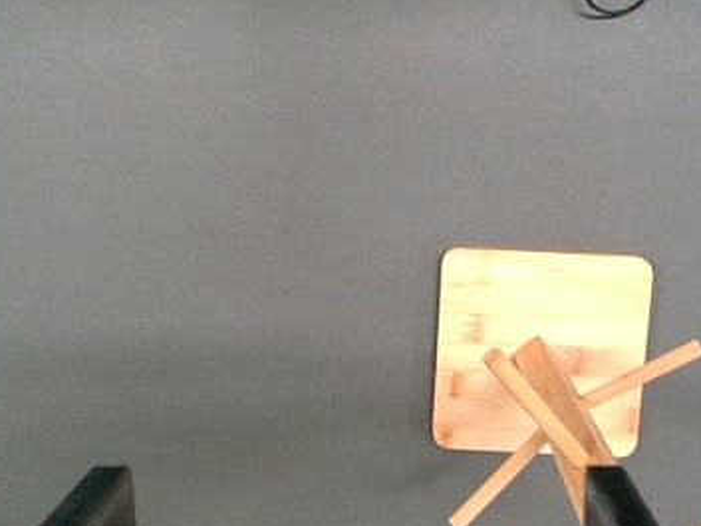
Operator: Does the gap between the lens and point (308, 181) exceed 300mm? Return JSON.
Robot: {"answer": true}
Operator: Distance of point (537, 124) from the lens? Use mm. No need to be exact. Return JSON.
Robot: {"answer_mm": 573}
Operator: the depth at point (384, 449)? Use mm. No need to be exact. Return JSON.
Robot: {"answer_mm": 630}
Operator: How far is point (384, 449) away from point (537, 124)? Use mm. No need to be exact. Return JSON.
Robot: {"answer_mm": 286}
Operator: Looking at this photo, what's the depth of point (6, 100)? Use mm. No need to be exact. Return JSON.
Robot: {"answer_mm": 604}
Operator: From the camera, how far is point (54, 394)? Use mm. No need to be exact. Return JSON.
Robot: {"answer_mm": 644}
Operator: What's the camera depth reading for point (539, 30)? Use mm. No need to be exact. Return JSON.
Robot: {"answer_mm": 561}
